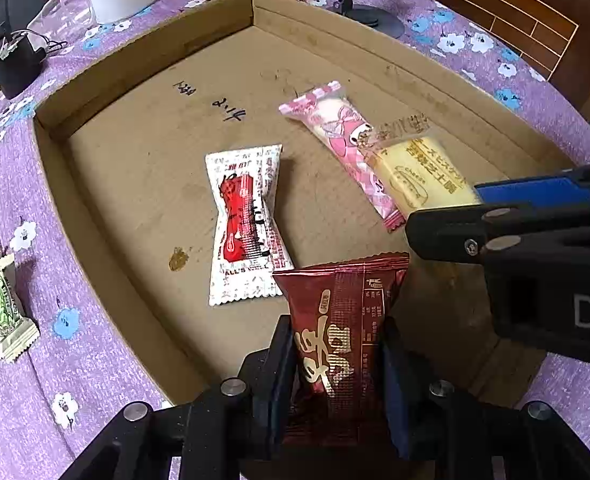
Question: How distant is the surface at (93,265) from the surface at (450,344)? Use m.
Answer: 0.159

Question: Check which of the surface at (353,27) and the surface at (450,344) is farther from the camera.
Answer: surface at (353,27)

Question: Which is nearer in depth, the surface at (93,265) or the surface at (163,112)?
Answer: surface at (93,265)

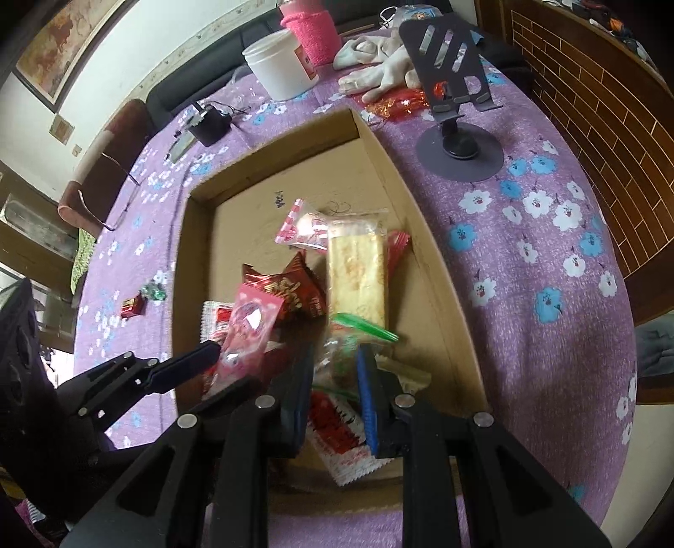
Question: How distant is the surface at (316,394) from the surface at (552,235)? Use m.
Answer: 0.193

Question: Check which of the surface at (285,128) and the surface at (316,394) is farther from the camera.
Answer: surface at (285,128)

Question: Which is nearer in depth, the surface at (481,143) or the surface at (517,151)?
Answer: surface at (517,151)

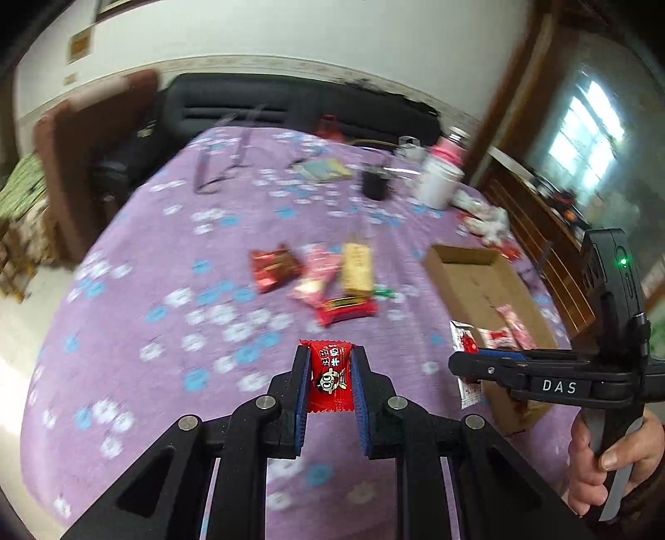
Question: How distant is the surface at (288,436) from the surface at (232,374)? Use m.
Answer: 0.174

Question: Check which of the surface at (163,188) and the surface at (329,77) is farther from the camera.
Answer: surface at (329,77)

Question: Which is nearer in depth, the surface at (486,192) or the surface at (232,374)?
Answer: surface at (232,374)

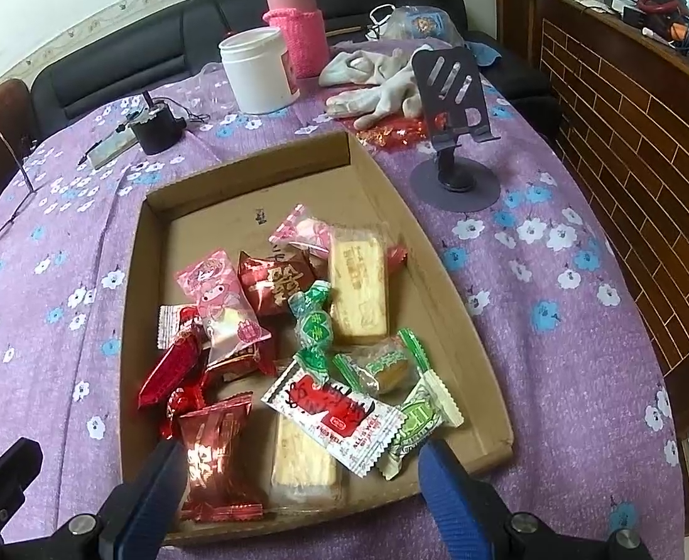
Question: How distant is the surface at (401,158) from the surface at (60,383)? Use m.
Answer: 0.378

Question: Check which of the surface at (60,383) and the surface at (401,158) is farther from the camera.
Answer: surface at (401,158)

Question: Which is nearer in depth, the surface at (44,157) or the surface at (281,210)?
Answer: surface at (281,210)

